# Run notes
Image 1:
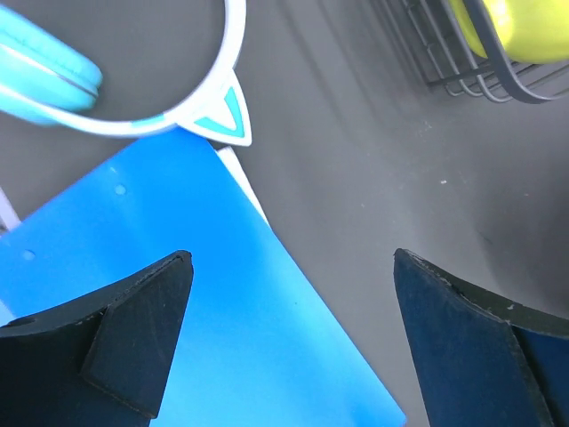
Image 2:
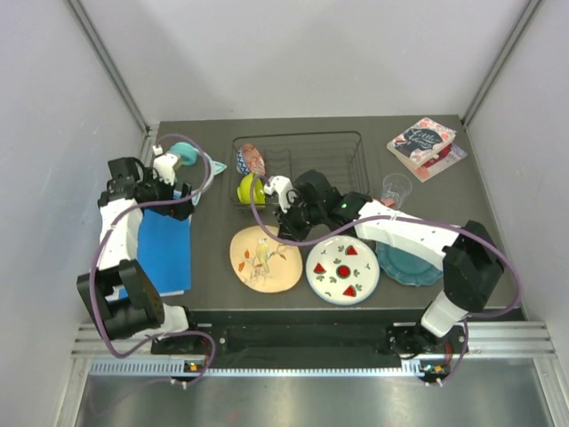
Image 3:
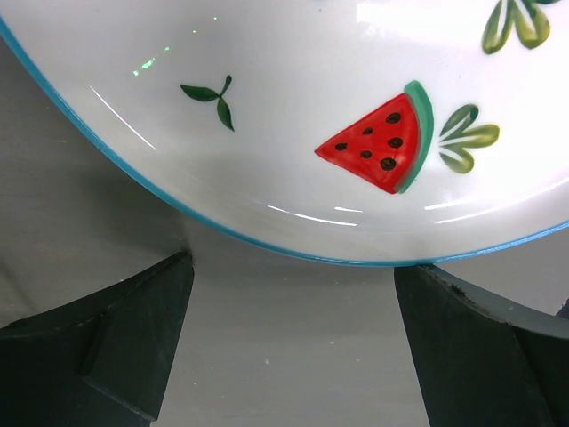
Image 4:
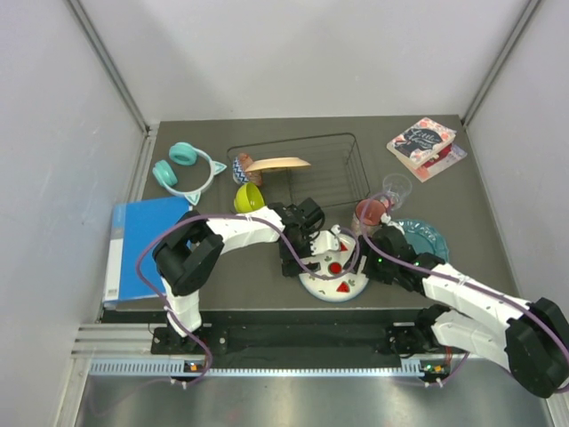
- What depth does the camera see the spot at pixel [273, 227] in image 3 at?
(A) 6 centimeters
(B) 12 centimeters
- (B) 12 centimeters
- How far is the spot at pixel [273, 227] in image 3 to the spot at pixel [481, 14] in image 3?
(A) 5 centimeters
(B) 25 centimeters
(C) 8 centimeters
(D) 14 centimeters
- (C) 8 centimeters
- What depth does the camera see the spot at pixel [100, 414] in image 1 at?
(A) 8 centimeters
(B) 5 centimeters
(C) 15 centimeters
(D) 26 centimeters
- (A) 8 centimeters
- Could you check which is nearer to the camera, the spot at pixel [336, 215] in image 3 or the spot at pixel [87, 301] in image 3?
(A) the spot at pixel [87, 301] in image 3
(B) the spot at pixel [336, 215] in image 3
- (A) the spot at pixel [87, 301] in image 3
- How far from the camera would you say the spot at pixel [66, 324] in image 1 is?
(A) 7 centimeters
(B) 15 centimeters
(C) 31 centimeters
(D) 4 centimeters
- (A) 7 centimeters
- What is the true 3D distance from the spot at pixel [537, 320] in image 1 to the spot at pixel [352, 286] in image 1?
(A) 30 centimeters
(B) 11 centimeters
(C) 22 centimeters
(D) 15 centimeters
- (C) 22 centimeters
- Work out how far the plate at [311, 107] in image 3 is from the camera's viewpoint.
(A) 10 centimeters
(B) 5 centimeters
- (A) 10 centimeters
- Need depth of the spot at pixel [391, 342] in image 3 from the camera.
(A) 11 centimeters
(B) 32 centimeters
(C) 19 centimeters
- (C) 19 centimeters
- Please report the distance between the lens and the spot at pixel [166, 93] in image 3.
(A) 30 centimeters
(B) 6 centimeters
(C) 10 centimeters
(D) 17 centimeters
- (C) 10 centimeters
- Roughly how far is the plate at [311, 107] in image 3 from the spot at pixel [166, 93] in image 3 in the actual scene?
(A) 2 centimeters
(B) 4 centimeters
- (B) 4 centimeters
